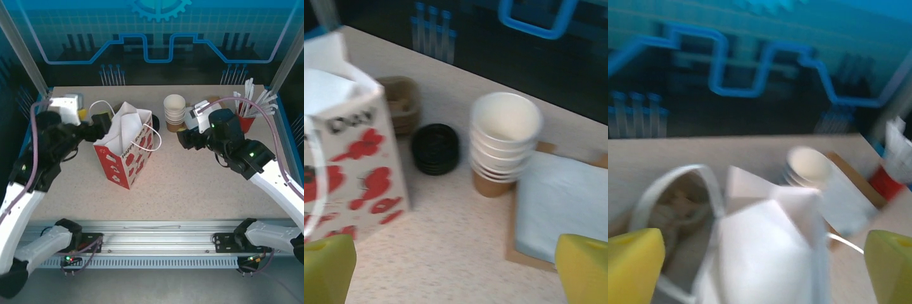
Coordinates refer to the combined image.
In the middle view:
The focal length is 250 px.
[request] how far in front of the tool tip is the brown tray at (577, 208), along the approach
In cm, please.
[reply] Around 25.9 cm to go.
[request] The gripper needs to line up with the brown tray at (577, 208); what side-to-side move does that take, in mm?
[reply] Maybe 206 mm right.
